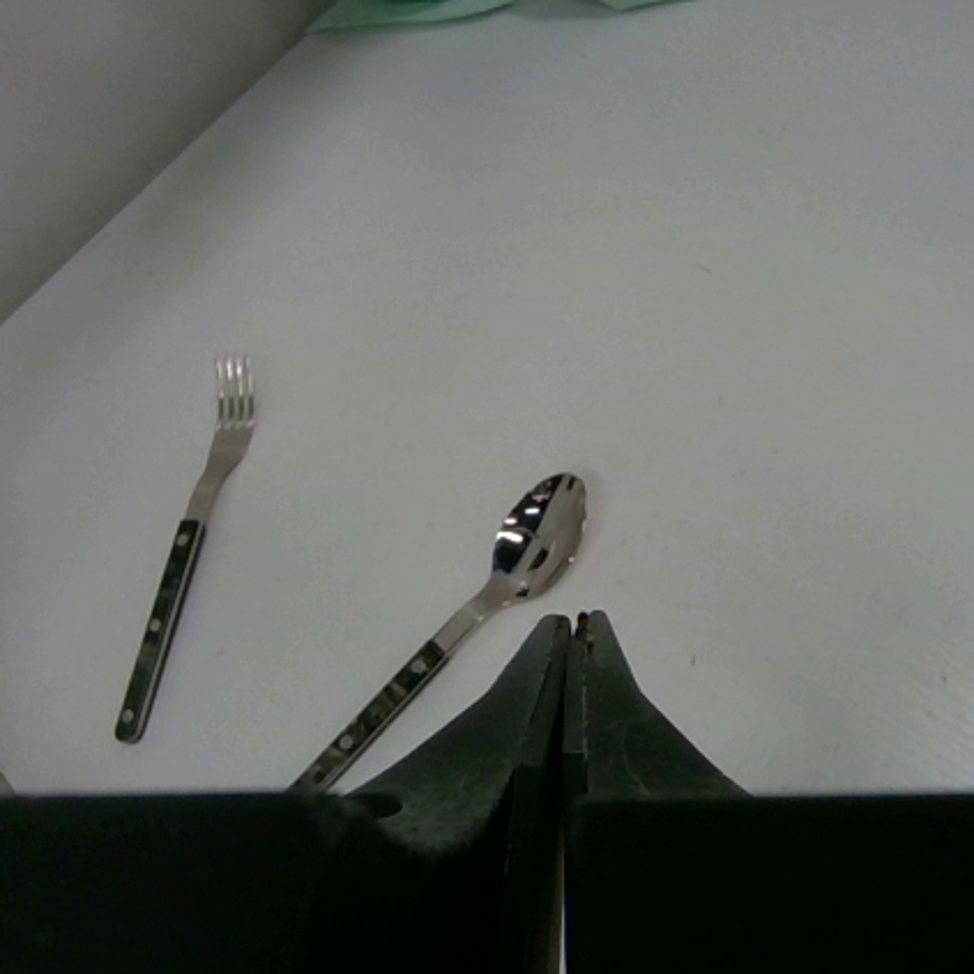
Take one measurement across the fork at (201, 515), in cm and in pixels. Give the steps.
True span ≈ 21.6 cm
Endpoints: (141, 735), (246, 357)
Span in the image = √((246 - 141)² + (735 - 357)²) = 392 px
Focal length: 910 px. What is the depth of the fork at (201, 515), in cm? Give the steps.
Distance = focal length · true span / span in the image = 910 · 21.6 / 392 = 50.1 cm
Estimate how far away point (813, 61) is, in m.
0.518
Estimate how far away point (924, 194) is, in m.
0.456
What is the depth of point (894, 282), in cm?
43.8
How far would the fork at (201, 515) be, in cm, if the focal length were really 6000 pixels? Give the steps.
Distance = focal length · true span / span in the image = 6000 · 21.6 / 392 = 330.6 cm
